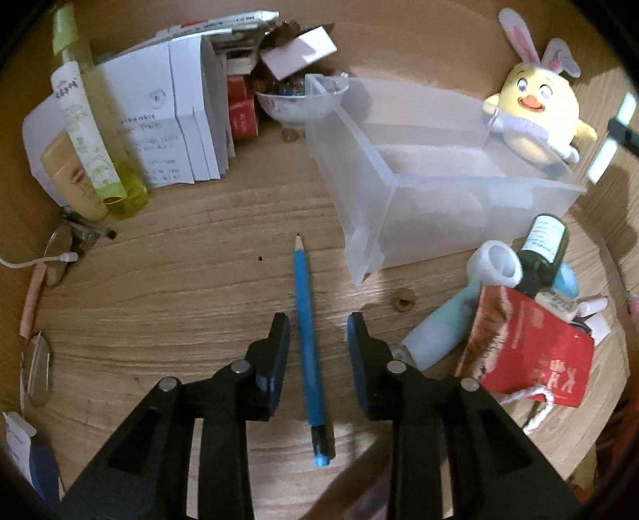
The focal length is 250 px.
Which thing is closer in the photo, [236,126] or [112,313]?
[112,313]

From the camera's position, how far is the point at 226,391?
0.06 m

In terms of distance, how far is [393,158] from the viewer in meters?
0.23

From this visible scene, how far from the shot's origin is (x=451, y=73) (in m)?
0.26

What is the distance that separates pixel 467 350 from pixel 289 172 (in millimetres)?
193

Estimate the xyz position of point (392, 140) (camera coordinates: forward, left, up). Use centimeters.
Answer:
(24.1, -8.2, 13.1)

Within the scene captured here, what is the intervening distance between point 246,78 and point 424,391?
0.26 metres

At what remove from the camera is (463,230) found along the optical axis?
0.13 meters

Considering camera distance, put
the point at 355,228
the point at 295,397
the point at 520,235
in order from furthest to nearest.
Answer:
the point at 520,235, the point at 355,228, the point at 295,397

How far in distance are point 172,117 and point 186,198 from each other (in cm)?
7.4

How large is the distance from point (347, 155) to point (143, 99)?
0.535 feet

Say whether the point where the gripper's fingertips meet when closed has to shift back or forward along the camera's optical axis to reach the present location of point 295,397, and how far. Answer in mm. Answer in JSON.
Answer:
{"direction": "back", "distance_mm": 20}

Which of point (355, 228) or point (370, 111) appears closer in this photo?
point (355, 228)

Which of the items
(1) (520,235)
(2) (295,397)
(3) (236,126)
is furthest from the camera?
(3) (236,126)

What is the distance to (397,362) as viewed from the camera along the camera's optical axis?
0.08m

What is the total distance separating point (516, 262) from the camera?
0.13m

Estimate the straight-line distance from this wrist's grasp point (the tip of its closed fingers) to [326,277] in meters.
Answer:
0.03

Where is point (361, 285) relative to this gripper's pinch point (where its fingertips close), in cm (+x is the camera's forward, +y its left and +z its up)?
(1.8, -2.6, 1.8)

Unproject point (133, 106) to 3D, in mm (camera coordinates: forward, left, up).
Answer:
(123, 146, 120)

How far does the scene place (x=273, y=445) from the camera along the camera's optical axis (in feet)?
0.31

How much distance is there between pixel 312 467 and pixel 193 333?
0.10m

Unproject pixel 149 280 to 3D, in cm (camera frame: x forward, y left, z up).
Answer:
(14.4, 12.0, -1.6)

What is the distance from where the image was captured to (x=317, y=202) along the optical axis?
0.19m

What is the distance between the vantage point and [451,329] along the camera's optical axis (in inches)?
4.64

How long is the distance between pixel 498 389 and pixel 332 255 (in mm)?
130

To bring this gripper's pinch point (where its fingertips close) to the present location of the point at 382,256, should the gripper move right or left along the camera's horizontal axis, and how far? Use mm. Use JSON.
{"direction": "right", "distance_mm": 36}

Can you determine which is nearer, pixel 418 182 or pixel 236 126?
pixel 418 182
